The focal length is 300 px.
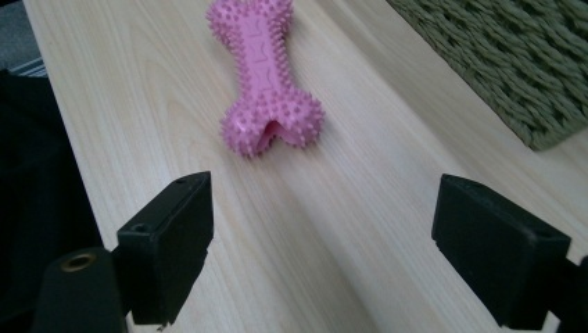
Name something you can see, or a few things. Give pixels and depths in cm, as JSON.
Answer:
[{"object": "toy", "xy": [265, 77], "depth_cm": 17.1}]

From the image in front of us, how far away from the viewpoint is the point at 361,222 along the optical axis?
16.5cm

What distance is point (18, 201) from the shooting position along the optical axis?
0.800 feet

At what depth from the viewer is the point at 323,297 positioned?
0.501ft

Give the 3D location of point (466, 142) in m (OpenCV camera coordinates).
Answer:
(0.103, -0.014, 0.178)

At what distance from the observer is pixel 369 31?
214mm

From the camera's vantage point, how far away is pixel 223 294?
156 millimetres

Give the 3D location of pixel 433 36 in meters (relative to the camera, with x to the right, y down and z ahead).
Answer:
(0.093, -0.086, 0.200)

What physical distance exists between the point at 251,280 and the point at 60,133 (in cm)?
23.9

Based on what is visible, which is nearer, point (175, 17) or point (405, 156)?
point (405, 156)

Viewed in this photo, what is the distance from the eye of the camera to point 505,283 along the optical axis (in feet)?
0.227

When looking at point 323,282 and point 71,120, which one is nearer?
point 323,282

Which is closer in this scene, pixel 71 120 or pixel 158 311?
pixel 158 311

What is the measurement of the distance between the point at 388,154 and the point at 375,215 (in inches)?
1.50

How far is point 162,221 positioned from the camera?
6.7 cm

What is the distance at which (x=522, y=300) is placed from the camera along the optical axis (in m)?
0.066

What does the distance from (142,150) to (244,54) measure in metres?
0.089
